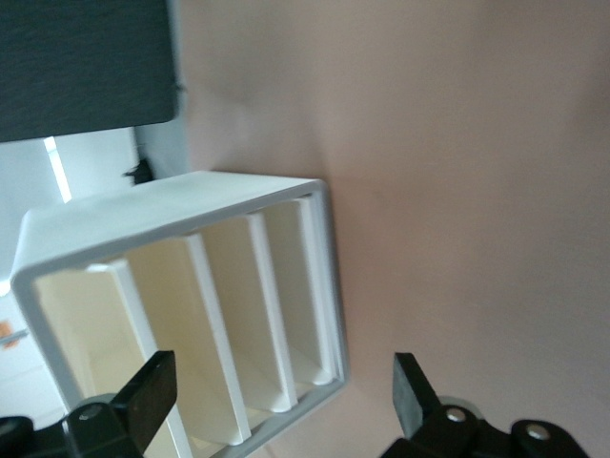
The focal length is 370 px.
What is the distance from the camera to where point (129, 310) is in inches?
11.91

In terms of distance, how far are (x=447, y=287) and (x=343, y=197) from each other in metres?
0.14

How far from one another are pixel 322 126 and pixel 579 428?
0.34 m

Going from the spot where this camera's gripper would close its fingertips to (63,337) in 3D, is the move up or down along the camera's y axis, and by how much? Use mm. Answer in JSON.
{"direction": "down", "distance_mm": 22}

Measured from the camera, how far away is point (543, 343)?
263 mm

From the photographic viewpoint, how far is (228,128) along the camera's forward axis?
581 millimetres

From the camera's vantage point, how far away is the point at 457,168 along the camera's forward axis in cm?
28.0

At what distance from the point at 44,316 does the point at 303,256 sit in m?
0.26

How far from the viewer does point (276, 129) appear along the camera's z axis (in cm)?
46.9

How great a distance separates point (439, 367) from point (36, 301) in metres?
0.35

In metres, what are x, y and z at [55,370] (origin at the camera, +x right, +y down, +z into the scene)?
(-0.198, 0.108, 0.287)

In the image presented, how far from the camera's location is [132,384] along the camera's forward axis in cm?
12.3

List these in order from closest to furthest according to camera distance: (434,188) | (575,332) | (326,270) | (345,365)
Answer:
(575,332) → (434,188) → (326,270) → (345,365)

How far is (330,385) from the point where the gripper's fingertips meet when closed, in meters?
0.35

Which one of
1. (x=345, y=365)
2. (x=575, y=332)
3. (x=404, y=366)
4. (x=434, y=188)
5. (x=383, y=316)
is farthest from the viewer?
(x=345, y=365)

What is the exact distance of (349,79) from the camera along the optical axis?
34.4cm

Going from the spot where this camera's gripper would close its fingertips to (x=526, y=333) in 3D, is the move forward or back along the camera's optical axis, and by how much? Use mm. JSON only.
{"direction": "forward", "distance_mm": 108}

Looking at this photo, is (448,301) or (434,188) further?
(448,301)

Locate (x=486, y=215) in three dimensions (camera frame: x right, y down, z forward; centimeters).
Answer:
(13.2, -1.3, 27.2)

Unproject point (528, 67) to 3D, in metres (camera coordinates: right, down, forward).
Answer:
(0.134, -0.101, 0.222)

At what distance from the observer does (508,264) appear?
268mm

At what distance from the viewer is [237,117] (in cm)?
54.4

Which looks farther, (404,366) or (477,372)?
(477,372)

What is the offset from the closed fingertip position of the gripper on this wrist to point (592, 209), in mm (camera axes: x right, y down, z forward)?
(178, -76, 52)

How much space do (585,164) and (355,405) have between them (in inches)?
16.29

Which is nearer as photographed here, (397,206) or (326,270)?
(397,206)

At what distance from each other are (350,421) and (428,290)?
0.29m
